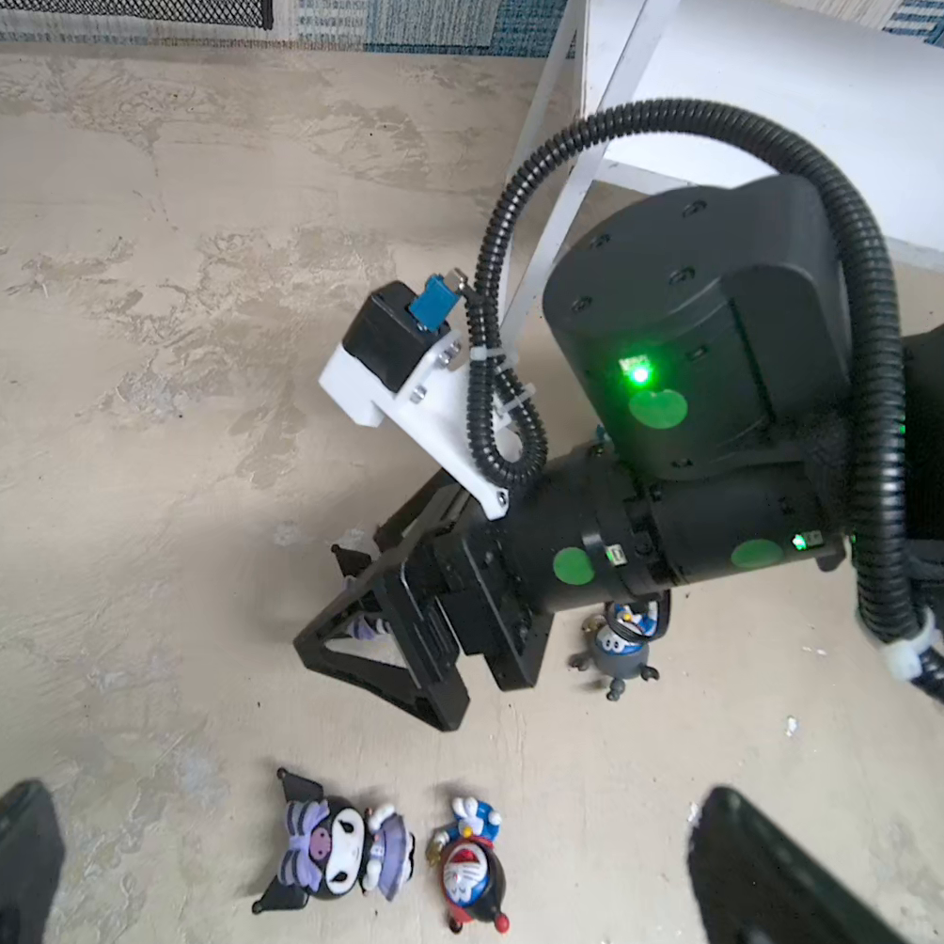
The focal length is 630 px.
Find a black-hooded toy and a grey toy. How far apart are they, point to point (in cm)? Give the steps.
Black-hooded toy: pixel (345, 845), depth ≈ 27.0 cm
Grey toy: pixel (634, 621), depth ≈ 34.8 cm
Offset across the image ≈ 17.0 cm
Depth offset = 34.8 − 27.0 = 7.8 cm
Distance = √(offset across the image² + depth offset²) = √(17.0² + 7.8²) = 18.7 cm
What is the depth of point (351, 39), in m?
0.616
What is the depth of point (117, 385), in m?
0.394
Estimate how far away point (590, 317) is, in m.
0.173
